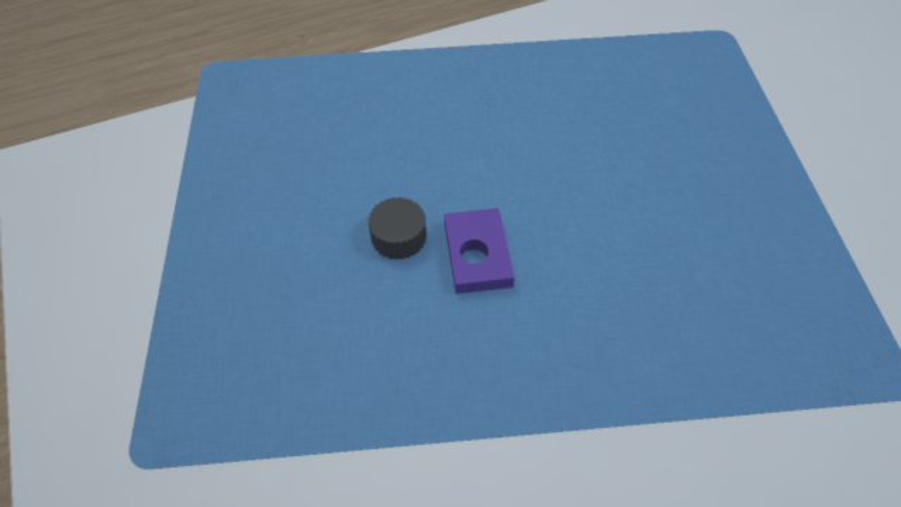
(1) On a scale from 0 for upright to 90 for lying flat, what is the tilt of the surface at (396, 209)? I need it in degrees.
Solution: 90
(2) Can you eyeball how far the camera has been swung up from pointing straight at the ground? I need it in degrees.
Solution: 35
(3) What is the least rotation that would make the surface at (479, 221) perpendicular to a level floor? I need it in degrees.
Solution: 90
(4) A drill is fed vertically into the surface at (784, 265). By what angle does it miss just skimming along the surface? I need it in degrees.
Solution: 90
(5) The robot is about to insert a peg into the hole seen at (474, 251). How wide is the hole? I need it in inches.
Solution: 1
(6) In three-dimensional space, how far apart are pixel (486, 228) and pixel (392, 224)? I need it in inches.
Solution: 3
